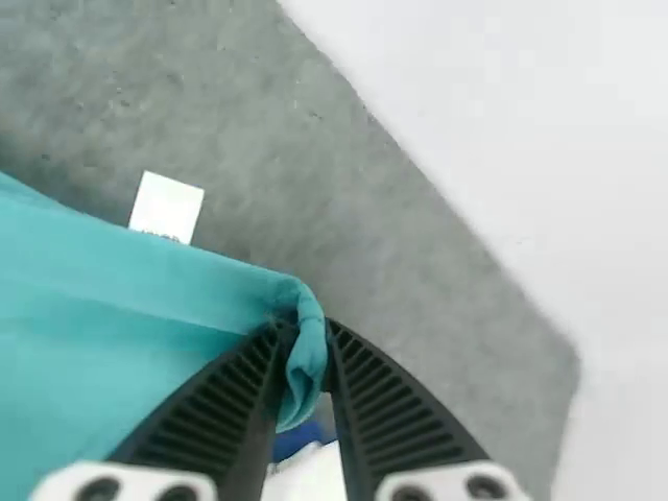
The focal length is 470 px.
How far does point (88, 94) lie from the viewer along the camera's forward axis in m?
0.224

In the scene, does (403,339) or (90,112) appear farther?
(403,339)

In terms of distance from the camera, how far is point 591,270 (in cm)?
36.9

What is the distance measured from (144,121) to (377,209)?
0.536 ft

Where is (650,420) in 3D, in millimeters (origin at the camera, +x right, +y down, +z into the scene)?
(284, 157, 436)

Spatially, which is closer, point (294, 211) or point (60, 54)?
point (60, 54)

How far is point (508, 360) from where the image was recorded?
42.0 centimetres

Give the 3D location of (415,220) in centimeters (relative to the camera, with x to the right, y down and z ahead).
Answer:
(5.5, -2.4, 36.1)

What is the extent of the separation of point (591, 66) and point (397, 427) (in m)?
0.234

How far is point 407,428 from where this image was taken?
0.296ft

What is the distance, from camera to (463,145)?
0.326 meters

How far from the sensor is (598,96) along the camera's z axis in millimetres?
256

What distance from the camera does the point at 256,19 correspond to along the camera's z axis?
0.287 metres

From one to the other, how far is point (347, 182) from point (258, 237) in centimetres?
8.1

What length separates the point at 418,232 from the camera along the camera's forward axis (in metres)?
0.362

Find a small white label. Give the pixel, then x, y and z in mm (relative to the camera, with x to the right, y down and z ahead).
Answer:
[165,205], at (-92, -24, 242)

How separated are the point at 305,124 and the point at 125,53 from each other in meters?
0.109

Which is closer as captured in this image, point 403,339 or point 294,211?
point 294,211

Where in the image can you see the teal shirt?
(105, 334)
